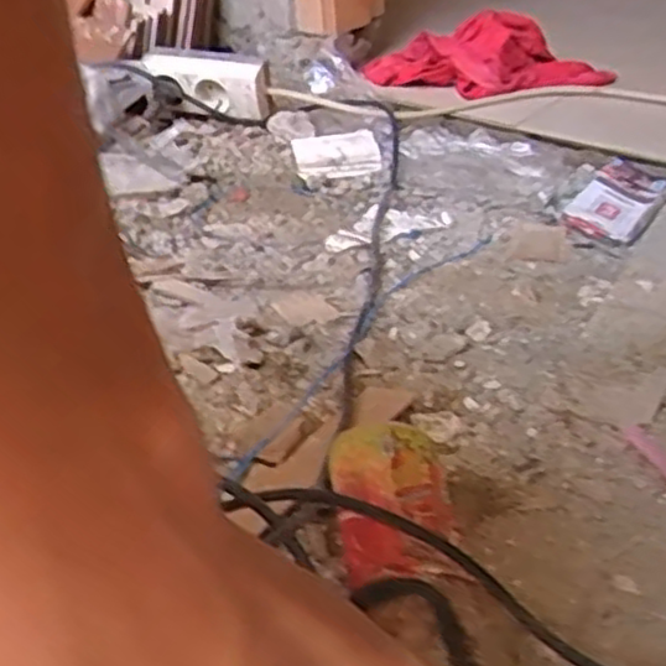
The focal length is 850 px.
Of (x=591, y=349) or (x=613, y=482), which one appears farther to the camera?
(x=591, y=349)

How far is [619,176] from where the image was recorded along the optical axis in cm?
77.2

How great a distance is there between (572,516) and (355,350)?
0.638 ft

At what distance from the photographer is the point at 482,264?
68.9cm

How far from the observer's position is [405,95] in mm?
950

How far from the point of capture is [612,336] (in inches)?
22.90

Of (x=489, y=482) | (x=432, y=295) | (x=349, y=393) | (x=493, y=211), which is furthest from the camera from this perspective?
(x=493, y=211)

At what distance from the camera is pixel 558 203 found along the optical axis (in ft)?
2.523

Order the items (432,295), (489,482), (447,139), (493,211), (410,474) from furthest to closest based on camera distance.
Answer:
(447,139)
(493,211)
(432,295)
(489,482)
(410,474)

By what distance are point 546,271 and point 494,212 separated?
0.366ft

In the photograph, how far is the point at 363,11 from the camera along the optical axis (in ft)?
3.119

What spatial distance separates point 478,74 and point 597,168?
21.3 centimetres

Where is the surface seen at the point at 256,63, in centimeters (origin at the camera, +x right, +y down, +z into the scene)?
(-8.2, -29.0, 91.6)

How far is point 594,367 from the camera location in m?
0.558

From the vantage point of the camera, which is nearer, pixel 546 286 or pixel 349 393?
pixel 349 393

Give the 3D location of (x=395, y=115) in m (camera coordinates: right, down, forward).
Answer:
(0.066, -0.228, 0.891)

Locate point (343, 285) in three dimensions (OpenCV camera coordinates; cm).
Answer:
(0.8, -3.8, 67.5)

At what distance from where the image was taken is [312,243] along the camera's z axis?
73.3cm

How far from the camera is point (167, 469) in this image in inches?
5.65

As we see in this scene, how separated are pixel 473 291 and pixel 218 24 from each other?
22.50 inches

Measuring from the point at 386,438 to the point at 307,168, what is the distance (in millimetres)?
480

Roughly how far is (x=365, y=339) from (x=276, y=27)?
55.7cm

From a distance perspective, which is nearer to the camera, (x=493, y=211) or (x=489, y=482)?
(x=489, y=482)
